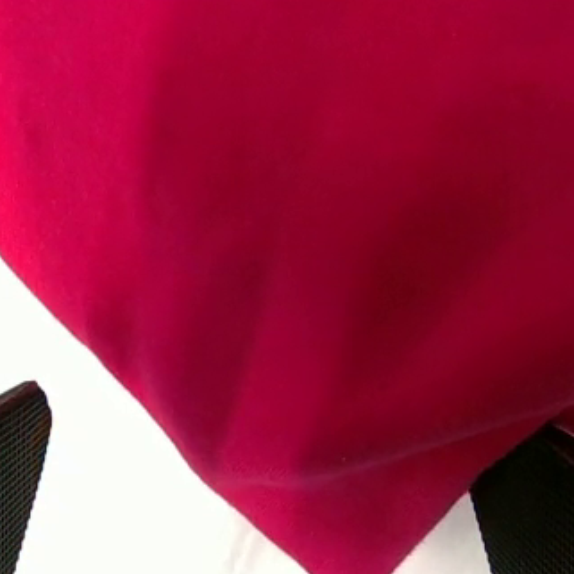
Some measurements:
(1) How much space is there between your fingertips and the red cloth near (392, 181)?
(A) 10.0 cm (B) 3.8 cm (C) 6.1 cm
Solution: C
